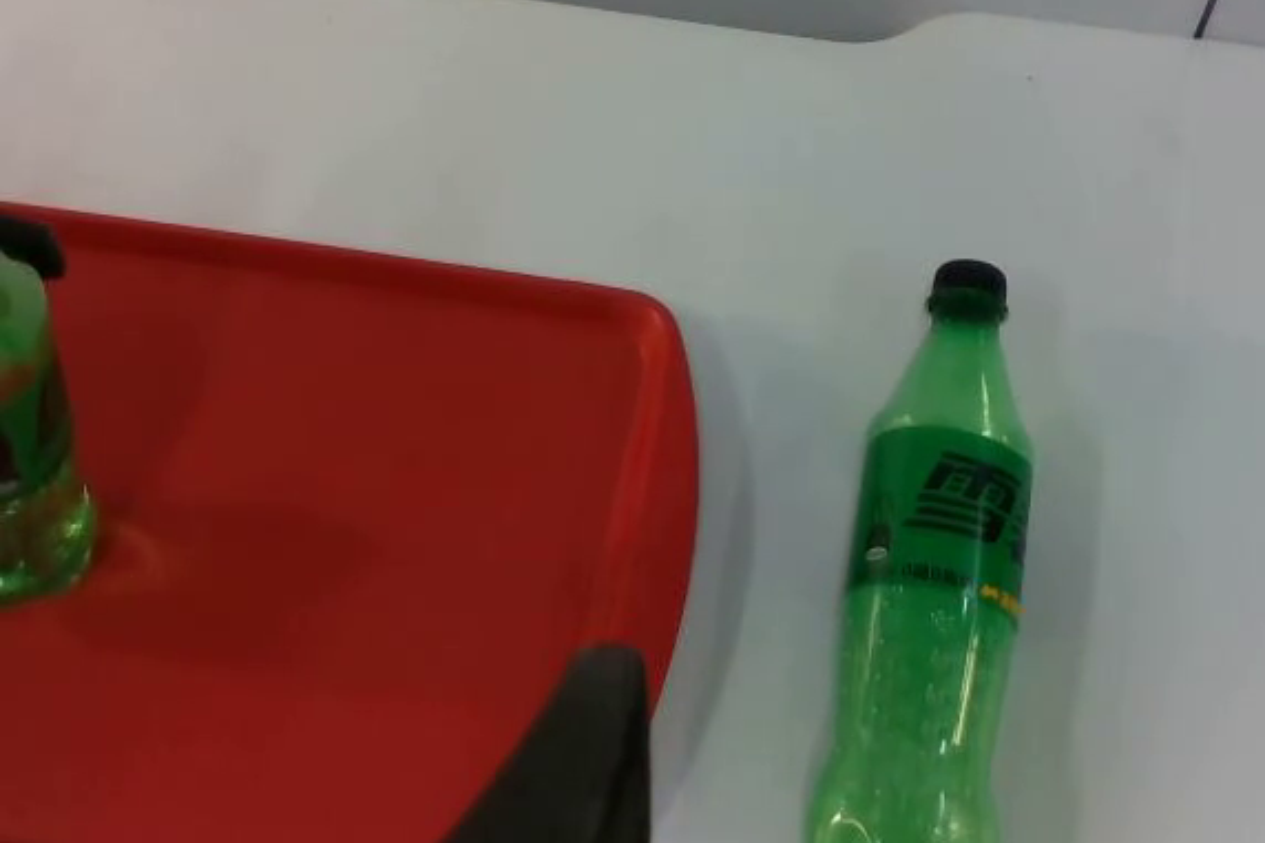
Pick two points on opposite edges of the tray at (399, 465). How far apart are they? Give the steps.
Physical size ≈ 23.0 cm
Edge pixels: (100, 532), (695, 532)
Size in pixels = 695 − 100 = 595 px
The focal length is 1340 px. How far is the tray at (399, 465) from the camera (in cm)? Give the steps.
Distance from the camera = focal length × physical size ÷ size in pixels = 1340 × 23.0 ÷ 595 = 51.8 cm
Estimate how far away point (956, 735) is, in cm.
43.4
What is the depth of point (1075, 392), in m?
0.55
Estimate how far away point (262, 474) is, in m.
0.54
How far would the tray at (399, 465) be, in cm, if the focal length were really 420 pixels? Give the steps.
Distance from the camera = focal length × physical size ÷ size in pixels = 420 × 23.0 ÷ 595 = 16.2 cm
